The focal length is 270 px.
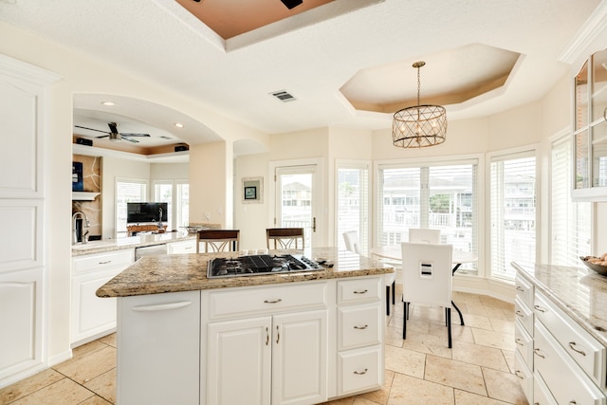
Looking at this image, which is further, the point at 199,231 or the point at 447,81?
the point at 447,81

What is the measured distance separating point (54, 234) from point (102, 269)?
1.90 feet

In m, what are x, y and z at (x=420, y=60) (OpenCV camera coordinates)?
(1.30, -1.58, 3.05)

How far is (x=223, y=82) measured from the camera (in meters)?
2.98

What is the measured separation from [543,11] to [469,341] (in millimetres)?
2803

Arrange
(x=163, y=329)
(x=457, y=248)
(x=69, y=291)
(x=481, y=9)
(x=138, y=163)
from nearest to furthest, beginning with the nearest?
(x=163, y=329) < (x=481, y=9) < (x=69, y=291) < (x=457, y=248) < (x=138, y=163)

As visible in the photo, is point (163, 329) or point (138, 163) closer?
point (163, 329)

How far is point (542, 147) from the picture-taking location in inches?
132

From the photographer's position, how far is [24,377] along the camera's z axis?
2.08 m

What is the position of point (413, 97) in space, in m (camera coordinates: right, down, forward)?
(1.66, -1.60, 4.17)

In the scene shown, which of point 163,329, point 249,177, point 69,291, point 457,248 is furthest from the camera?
point 249,177

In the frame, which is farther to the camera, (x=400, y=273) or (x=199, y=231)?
(x=400, y=273)

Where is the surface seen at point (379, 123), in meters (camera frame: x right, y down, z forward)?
(1.24, -1.28, 4.46)

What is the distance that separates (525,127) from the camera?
358cm

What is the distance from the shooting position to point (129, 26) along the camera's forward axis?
2.03 metres

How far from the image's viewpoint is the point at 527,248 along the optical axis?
3609mm

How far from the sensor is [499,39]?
219 centimetres

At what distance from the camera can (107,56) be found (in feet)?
8.01

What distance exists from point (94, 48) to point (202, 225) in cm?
262

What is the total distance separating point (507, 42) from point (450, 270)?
6.62ft

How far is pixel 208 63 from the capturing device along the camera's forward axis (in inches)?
101

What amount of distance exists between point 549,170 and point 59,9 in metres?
4.87

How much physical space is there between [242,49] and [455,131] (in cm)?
350
